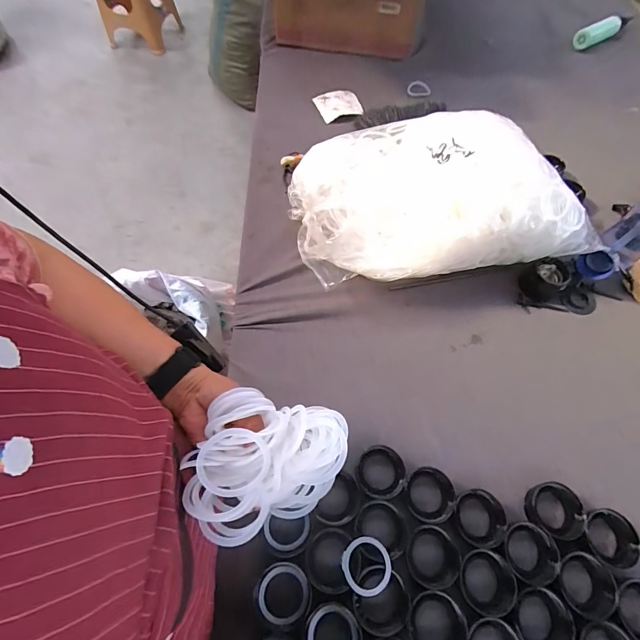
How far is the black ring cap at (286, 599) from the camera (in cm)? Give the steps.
Edge pixels: (283, 561), (283, 629)
Physical size ~ 8.4 cm
Apparent size = 629 - 561 = 68 px
Focal length ~ 370 px
Depth = focal length * physical size / apparent size = 370 * 8.4 / 68 = 45.7 cm
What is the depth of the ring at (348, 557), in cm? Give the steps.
Edge pixels: (366, 536), (366, 597)
Physical size ~ 7.7 cm
Apparent size = 597 - 536 = 61 px
Depth = focal length * physical size / apparent size = 370 * 7.7 / 61 = 46.7 cm
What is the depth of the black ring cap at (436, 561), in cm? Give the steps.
Edge pixels: (432, 525), (432, 589)
Physical size ~ 8.3 cm
Apparent size = 589 - 525 = 64 px
Depth = focal length * physical size / apparent size = 370 * 8.3 / 64 = 48.0 cm
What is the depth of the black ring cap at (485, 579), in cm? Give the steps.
Edge pixels: (487, 550), (487, 616)
Physical size ~ 8.5 cm
Apparent size = 616 - 550 = 66 px
Depth = focal length * physical size / apparent size = 370 * 8.5 / 66 = 47.7 cm
